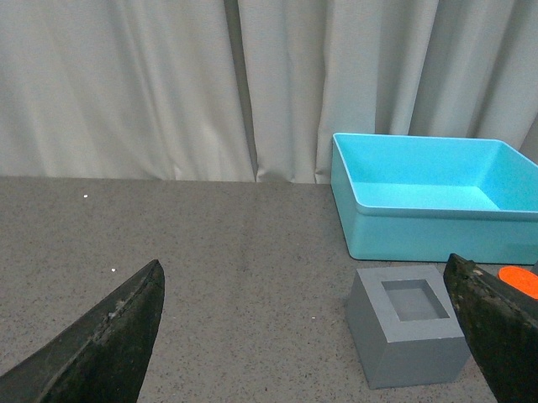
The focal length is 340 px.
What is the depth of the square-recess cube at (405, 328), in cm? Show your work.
True size: about 11.9 cm
Edges: (385, 268), (424, 383)
Size in pixels = sqrt((424 - 385)^2 + (383 - 268)^2) = 121 px
Distance = focal length * true size / size in pixels = 340 * 11.9 / 121 = 33.4 cm
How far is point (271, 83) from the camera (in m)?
0.540
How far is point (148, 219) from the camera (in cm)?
55.9
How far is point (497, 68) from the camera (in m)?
0.597
